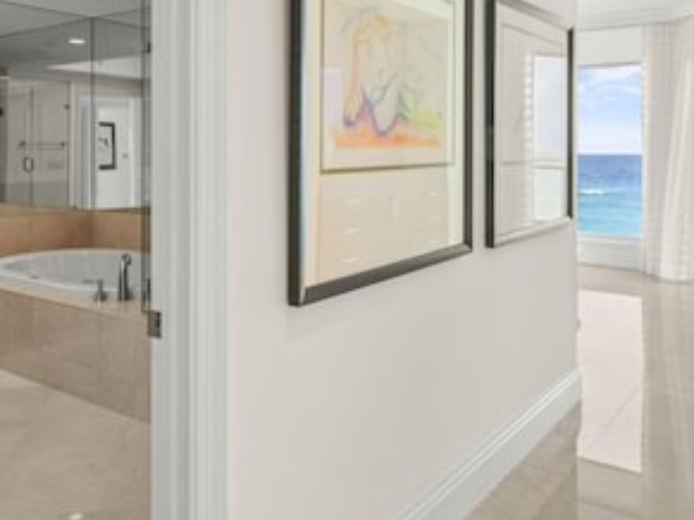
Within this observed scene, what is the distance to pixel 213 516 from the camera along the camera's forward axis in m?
1.62

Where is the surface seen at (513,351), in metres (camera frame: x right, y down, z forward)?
(0.68, 0.36, 3.12)

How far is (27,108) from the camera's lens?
4.90m

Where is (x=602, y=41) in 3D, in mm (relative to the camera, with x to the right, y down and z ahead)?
(2771, -2384, 7939)

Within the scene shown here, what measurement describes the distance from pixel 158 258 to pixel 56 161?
3.84 m

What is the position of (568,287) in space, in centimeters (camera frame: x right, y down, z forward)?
(108, 12, 371)

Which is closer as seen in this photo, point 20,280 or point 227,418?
point 227,418

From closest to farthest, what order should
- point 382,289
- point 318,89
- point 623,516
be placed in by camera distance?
point 318,89 < point 382,289 < point 623,516

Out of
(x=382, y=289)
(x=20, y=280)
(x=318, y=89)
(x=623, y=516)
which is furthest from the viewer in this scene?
(x=20, y=280)

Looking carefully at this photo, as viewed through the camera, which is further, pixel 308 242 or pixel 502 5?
pixel 502 5

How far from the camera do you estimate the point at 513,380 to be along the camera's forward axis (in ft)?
10.3

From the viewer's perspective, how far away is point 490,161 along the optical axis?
2.76 m

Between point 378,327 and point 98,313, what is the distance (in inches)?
85.0

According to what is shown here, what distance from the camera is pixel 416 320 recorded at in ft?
7.79

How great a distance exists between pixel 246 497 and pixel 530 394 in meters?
1.86

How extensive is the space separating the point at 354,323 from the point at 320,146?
0.51m

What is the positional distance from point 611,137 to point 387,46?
304 inches

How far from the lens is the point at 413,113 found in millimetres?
2218

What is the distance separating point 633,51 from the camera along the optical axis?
309 inches

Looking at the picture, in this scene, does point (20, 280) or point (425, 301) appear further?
point (20, 280)

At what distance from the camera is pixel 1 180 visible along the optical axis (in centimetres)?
500

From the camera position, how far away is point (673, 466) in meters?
3.14

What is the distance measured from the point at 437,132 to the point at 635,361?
287 centimetres
